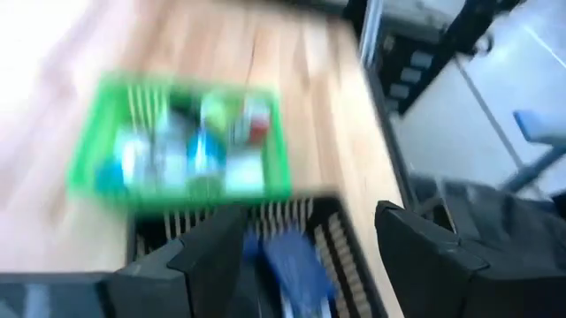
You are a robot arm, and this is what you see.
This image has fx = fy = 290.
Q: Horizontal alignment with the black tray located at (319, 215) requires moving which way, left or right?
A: right
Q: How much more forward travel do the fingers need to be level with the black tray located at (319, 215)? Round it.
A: approx. 11 centimeters
